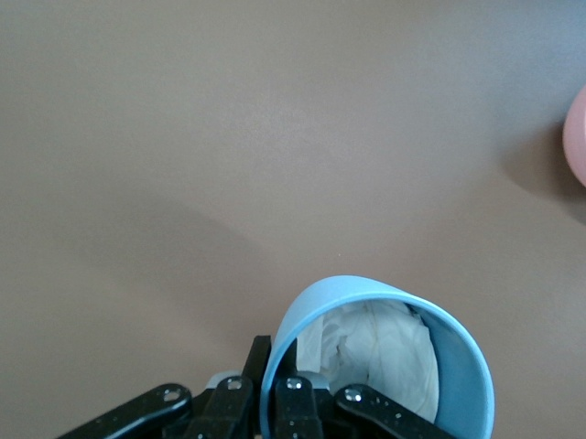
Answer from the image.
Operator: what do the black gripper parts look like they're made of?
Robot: they look like black plastic with metal screws.
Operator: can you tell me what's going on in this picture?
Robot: a black gripper is at a light blue cup with something white and crumpled inside, over a plain greyish-beige surface, with part of a pink object at the right edge.
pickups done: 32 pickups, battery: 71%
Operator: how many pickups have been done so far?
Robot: 32 pickups
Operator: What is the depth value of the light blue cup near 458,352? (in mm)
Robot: Close to 145mm.
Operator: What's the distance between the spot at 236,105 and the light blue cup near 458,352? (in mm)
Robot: Approximately 258mm.
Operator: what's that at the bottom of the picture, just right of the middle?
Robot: a light blue cup
